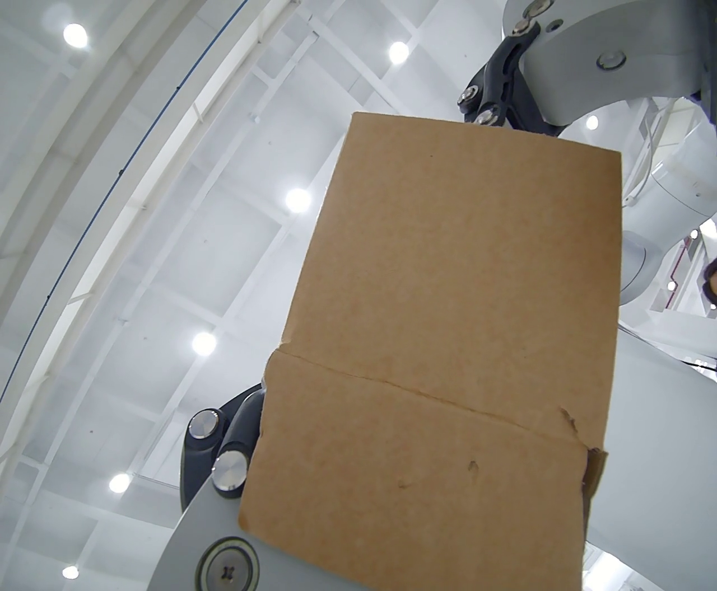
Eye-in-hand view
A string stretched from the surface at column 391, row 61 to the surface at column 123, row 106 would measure three hundred twenty-four centimetres.
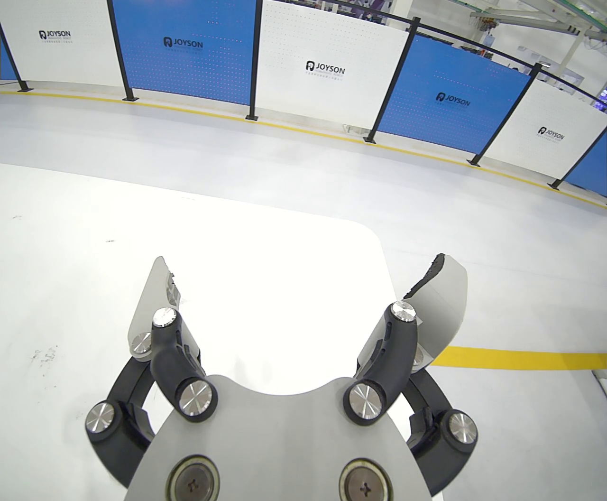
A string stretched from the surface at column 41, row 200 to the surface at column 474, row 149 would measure two hundred seventy-six centimetres.
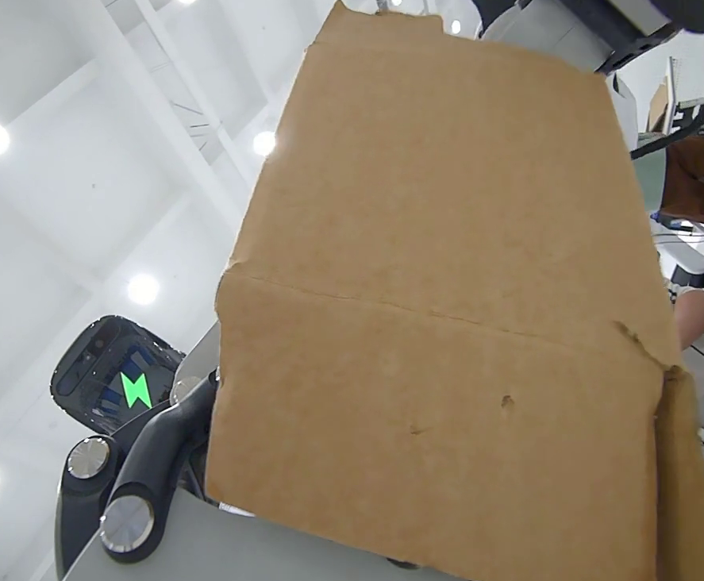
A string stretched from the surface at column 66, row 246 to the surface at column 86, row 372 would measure three hundred twenty-five centimetres.
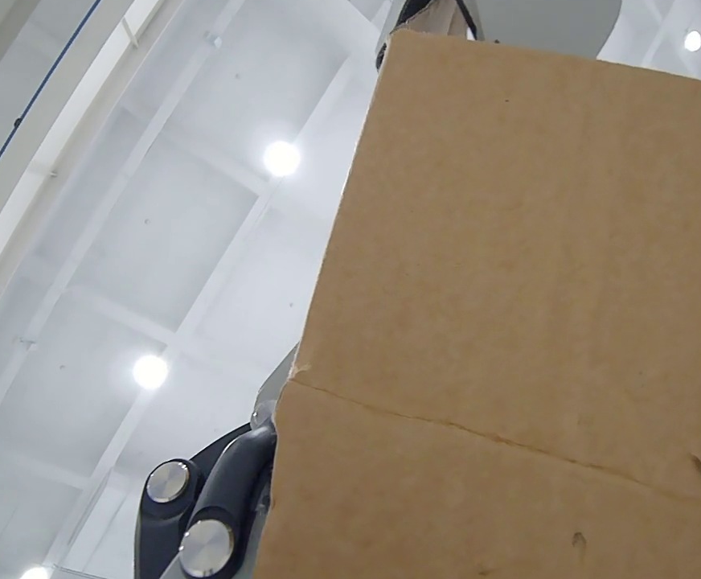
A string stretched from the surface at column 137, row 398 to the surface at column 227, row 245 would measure one hundred seventy-five centimetres.
